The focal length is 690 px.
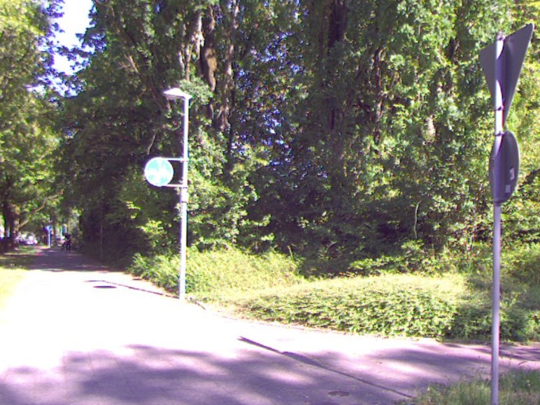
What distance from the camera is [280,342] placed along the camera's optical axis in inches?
369

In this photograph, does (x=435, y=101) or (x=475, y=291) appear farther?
(x=435, y=101)

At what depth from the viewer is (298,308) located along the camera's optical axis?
11656 millimetres

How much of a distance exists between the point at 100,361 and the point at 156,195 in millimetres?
16852

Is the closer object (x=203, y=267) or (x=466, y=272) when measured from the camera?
(x=466, y=272)

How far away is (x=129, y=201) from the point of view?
2453 centimetres

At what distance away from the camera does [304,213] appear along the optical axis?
21.3m

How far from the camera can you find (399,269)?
42.8 ft

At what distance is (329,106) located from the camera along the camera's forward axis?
69.6 ft

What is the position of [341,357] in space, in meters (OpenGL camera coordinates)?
(0.89, -1.84, -8.39)

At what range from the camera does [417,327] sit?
34.3ft

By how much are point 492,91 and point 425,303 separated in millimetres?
5309

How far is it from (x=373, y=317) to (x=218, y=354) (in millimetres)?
3161

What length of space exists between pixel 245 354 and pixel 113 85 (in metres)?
22.3

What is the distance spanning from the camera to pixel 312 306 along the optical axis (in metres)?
11.3

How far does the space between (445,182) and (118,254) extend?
63.6 feet

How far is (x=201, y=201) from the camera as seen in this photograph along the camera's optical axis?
2131 cm

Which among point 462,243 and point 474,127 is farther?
point 462,243

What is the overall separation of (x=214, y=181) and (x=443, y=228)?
924 centimetres

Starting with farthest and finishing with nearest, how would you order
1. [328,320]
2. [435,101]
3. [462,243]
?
[462,243] → [435,101] → [328,320]

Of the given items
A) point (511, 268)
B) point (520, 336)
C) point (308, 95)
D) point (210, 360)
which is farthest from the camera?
point (308, 95)

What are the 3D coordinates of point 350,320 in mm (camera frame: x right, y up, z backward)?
(1285, -1804, -10823)

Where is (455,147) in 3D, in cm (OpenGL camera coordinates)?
(363, 102, -1332)
